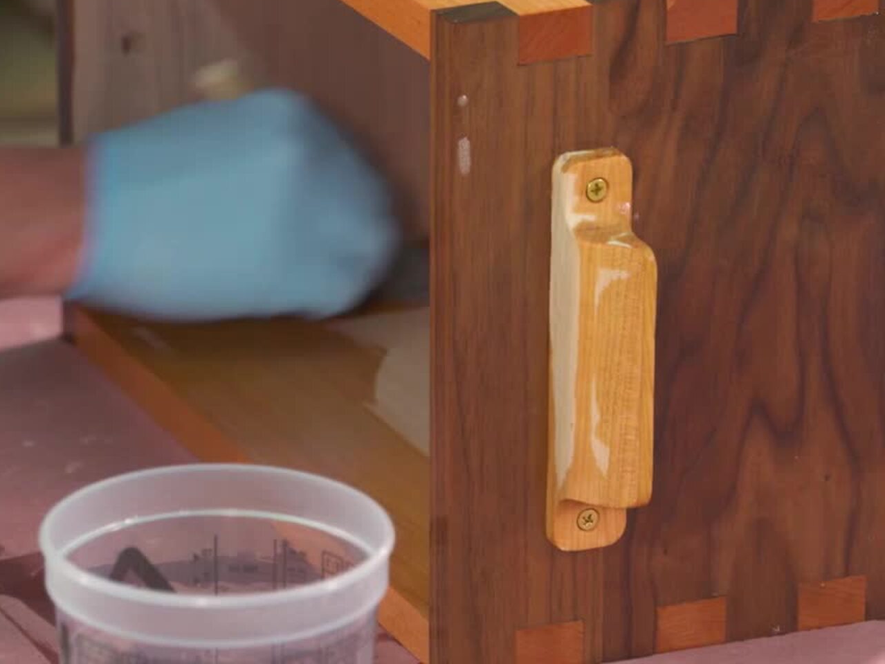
**Question:** Which of the blue nitrile glove and the clear plastic cup is at the greater distance from the camera? Use a full sentence.
**Answer:** In this photo, of the blue nitrile glove and the clear plastic cup, the more distant one is the blue nitrile glove.

**Question:** Pixel (537,438) or pixel (87,434), farther from camera? Use a full sentence.
**Answer:** Of the two, pixel (537,438) and pixel (87,434), the farther is pixel (87,434).

**Question:** For pixel (326,238) and pixel (649,368), whose distance to the camera is larger? Use a full sentence.
**Answer:** For pixel (326,238) versus pixel (649,368), the deeper object is pixel (326,238).

**Question:** What is the distance between pixel (649,368) and the clear plastic cup at (216,568), measured point to point? Use a full sentence.
**Answer:** The distance of pixel (649,368) from the clear plastic cup at (216,568) is about 169 mm.

